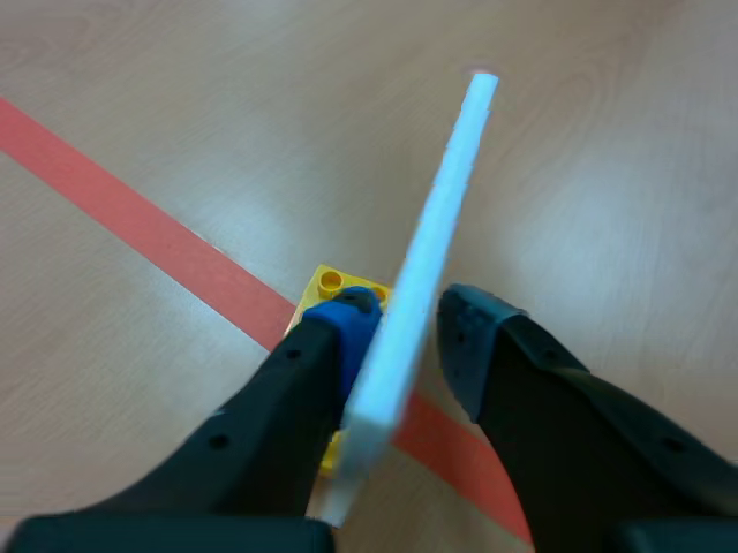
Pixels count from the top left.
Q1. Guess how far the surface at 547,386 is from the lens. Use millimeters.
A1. 95

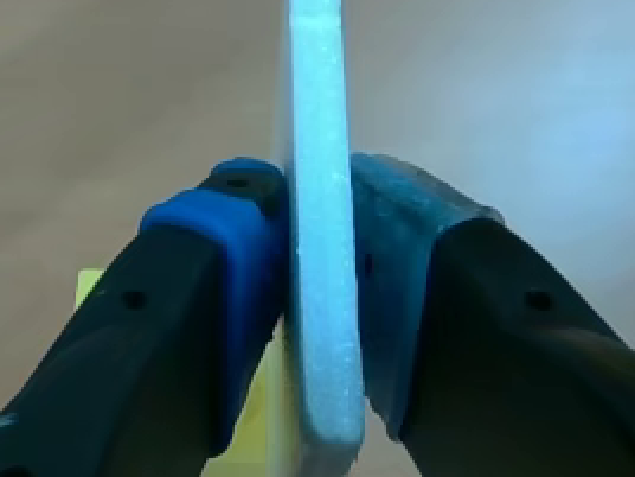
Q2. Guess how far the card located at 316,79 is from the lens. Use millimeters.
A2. 113

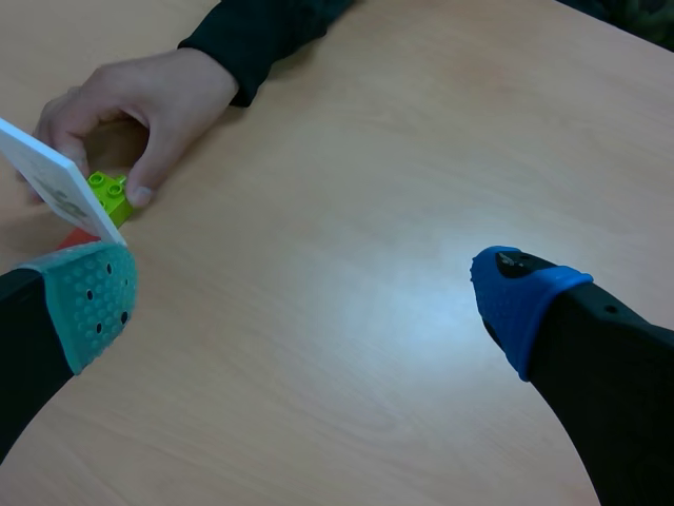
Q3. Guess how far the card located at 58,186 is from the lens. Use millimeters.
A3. 235

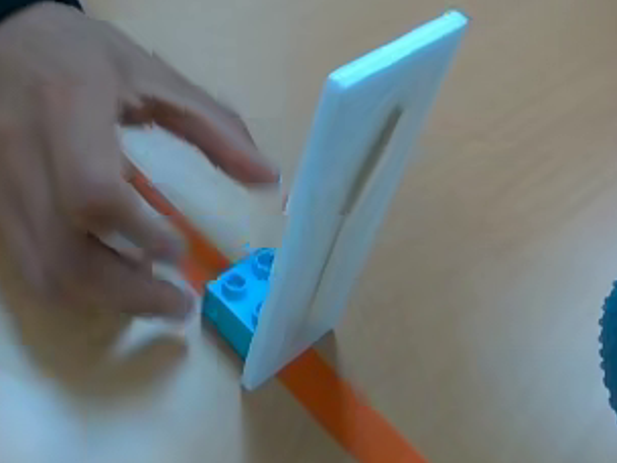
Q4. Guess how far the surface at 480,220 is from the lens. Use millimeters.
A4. 352

